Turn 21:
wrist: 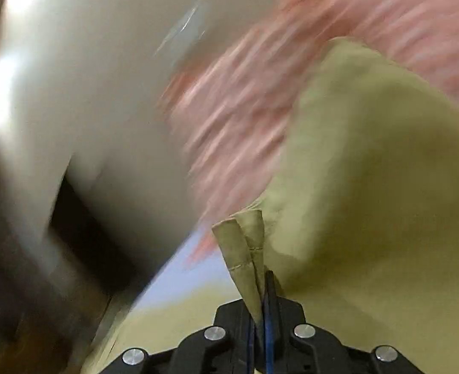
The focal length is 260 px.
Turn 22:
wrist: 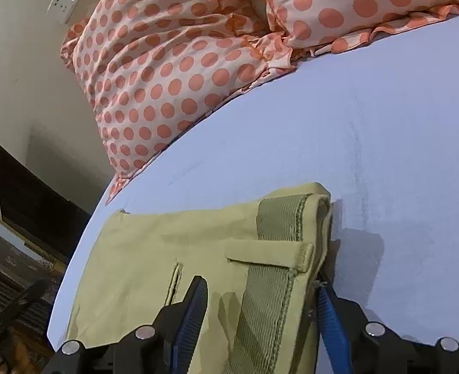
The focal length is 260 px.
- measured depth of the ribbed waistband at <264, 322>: 11.3 centimetres
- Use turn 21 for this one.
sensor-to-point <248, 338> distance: 7.6 centimetres
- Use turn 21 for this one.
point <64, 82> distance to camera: 89.6 centimetres
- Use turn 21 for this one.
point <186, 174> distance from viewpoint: 86.1 centimetres
